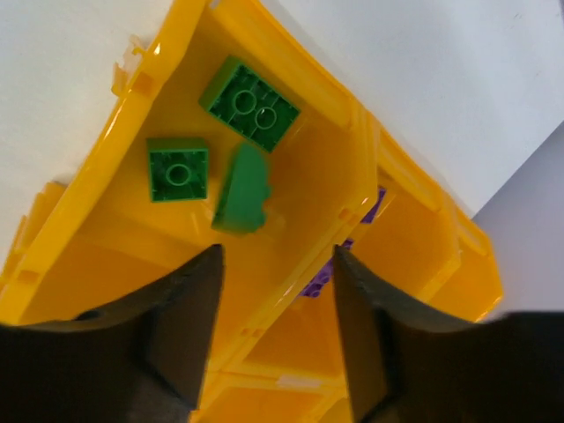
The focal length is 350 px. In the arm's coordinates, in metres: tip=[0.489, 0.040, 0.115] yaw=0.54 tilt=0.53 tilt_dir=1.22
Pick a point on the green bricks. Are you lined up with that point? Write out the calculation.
Green bricks: at (249, 103)
Spot straight below the gripper: (232, 186)
Error right in the picture ≈ 0.015 m
Error up in the picture ≈ 0.045 m
Picture right, in the arm's axes = (cos(yaw), sin(yaw)) = (cos(0.54), sin(0.54)) = (0.858, 0.514)
Picture up, in the arm's axes = (-sin(yaw), cos(yaw)) = (-0.514, 0.858)
Move = error right · picture right + error up · picture up = 0.015 · (0.858, 0.514) + 0.045 · (-0.514, 0.858) = (-0.010, 0.046) m
Goal = tip + move = (0.489, 0.040) + (-0.010, 0.046) = (0.479, 0.086) m
Length of the move = √((-0.010)² + 0.046²) = 0.047 m
Lined up (within 0.02 m)? 0.047 ≥ 0.02, so no
